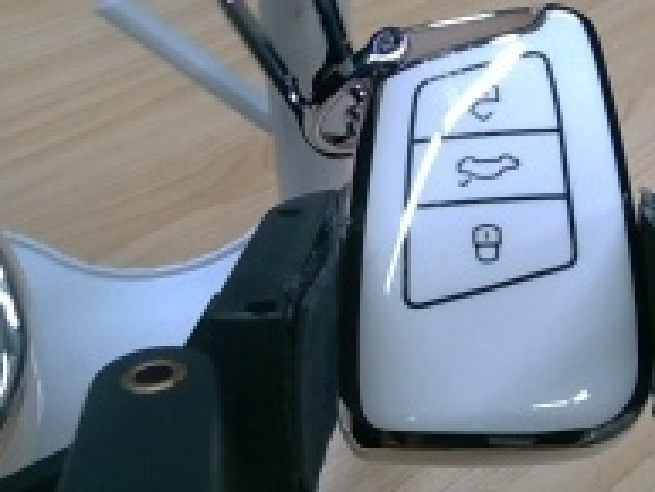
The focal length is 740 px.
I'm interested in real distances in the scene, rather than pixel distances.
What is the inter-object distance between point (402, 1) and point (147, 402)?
1.024 ft

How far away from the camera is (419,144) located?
4.76 inches

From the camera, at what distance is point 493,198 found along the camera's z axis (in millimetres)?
108

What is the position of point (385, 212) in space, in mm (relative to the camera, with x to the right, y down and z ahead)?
(9, -5, 111)

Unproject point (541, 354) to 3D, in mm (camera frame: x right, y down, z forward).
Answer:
(27, 14, 92)

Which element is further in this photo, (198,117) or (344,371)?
(198,117)

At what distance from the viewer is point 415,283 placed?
10.1cm

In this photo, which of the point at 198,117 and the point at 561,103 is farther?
the point at 198,117

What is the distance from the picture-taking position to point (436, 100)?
0.128m

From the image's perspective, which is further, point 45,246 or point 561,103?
point 45,246

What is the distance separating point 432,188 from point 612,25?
26.8 centimetres

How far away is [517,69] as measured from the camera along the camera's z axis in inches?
5.08

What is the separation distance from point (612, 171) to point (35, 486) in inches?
3.39

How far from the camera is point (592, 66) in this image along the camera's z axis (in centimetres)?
12.7

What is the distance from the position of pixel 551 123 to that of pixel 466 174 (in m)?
0.018

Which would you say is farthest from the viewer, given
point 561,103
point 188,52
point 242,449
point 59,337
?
point 59,337

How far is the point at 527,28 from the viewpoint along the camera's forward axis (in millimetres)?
136

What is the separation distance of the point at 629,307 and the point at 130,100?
260 millimetres

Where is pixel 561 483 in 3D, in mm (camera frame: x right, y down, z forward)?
(70, 71, 215)

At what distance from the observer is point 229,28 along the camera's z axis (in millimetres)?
338

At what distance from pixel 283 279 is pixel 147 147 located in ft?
0.752

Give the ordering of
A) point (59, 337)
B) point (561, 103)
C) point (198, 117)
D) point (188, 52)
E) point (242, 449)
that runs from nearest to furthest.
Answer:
1. point (242, 449)
2. point (561, 103)
3. point (188, 52)
4. point (59, 337)
5. point (198, 117)

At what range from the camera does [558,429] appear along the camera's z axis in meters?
0.088
